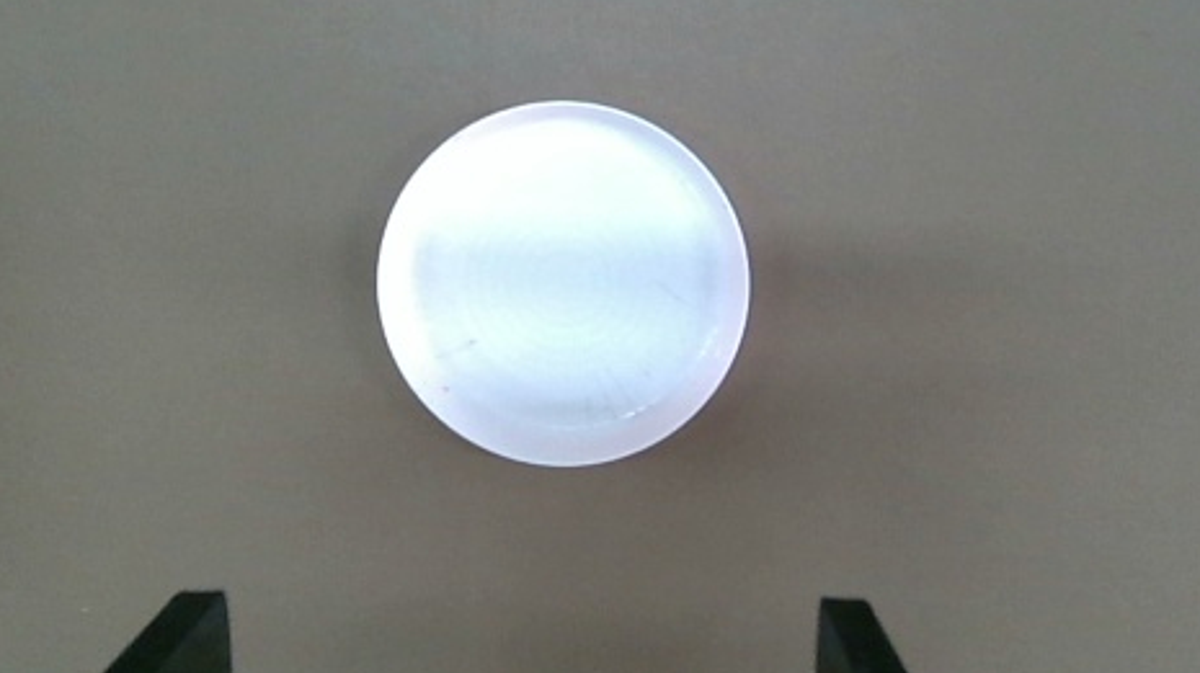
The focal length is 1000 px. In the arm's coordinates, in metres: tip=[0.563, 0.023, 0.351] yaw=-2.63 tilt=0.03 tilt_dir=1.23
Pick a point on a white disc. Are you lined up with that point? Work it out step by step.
White disc: pixel (561, 274)
Going straight down, the gripper lands at: (588, 282)
Gap right in the image ≈ -0.013 m
Gap up in the image ≈ 0.005 m
Image right, in the arm's axes = (cos(yaw), sin(yaw)) = (cos(-2.63), sin(-2.63)) = (-0.872, -0.490)
Image up, in the arm's axes = (-sin(yaw), cos(yaw)) = (0.490, -0.872)
Move = gap right × image right + gap up × image up = -0.013 × (-0.872, -0.490) + 0.005 × (0.490, -0.872) = (0.014, 0.002) m
Goal = tip + move = (0.563, 0.023) + (0.014, 0.002) = (0.577, 0.025) m
Distance to move = √(0.014² + 0.002²) = 0.014 m
Lined up (within 0.02 m)? 0.014 < 0.02, so yes
